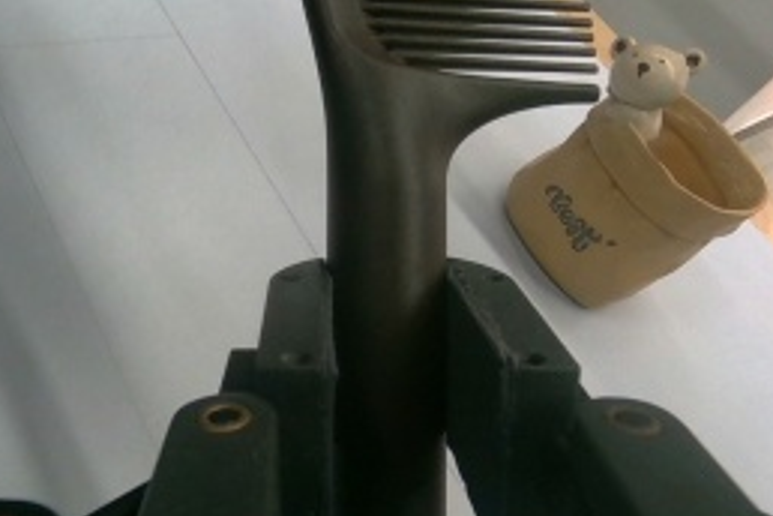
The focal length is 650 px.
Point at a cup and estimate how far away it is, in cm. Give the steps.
Pixel: (627, 211)
Endpoints: (522, 236), (706, 113)
Span in the image = √((706 − 522)² + (236 − 113)²) = 221 px
Physical span ≈ 9.7 cm
Distance = focal length × physical span / span in the image = 650 × 9.7 / 221 = 28.5 cm
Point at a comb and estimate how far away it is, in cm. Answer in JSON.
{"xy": [382, 151], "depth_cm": 8.6}
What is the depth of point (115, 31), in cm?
30.0
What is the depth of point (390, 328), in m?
0.083
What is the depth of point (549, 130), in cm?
38.5
